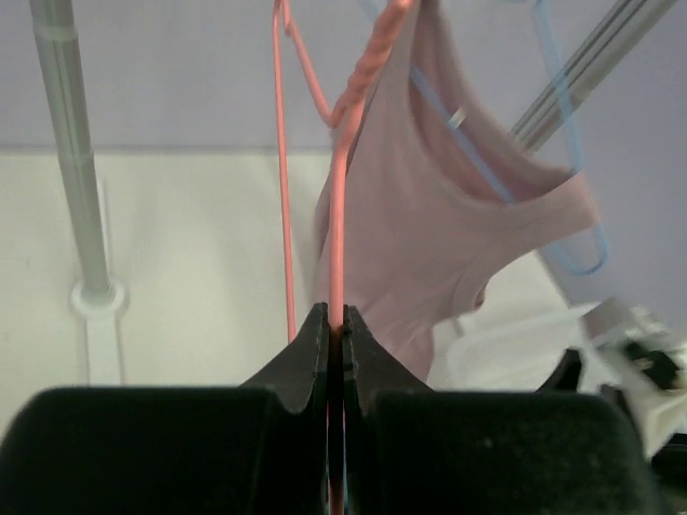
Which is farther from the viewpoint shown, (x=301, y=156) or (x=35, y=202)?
(x=301, y=156)

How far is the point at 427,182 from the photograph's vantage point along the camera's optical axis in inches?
17.53

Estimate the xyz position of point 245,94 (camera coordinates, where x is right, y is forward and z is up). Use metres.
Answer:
(-0.146, 0.628, 0.243)

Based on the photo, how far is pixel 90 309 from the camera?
47.6 cm

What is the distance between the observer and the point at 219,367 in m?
0.51

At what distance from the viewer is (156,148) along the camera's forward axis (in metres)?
0.66

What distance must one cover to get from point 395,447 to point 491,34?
0.79 meters

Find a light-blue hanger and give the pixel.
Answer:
(570, 137)

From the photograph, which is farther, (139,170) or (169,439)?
(139,170)

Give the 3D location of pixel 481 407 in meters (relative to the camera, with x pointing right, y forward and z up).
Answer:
(0.011, 0.033, -0.012)

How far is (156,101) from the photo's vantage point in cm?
58.8

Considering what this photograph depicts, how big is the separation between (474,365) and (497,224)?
0.906ft

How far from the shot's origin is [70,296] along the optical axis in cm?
49.9

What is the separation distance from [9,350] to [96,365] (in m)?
0.09

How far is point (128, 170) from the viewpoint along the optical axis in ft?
2.04

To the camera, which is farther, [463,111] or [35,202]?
[35,202]

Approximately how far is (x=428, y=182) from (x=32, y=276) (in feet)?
1.55

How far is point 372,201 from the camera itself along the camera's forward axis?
512mm
